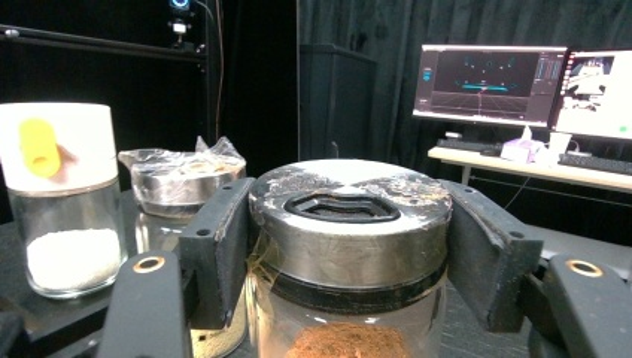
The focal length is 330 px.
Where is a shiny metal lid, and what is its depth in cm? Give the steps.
Location: (348, 194)
Opposite edges: (258, 223), (446, 223)
Size in the image = 446 − 258 = 188 px
Actual size ≈ 4.4 cm
Depth = focal length × actual size / size in the image = 330 × 4.4 / 188 = 7.7 cm
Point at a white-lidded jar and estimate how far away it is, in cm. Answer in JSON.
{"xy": [58, 151], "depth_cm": 18.2}
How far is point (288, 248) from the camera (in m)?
0.071
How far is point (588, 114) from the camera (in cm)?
137.7
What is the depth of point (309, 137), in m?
1.541
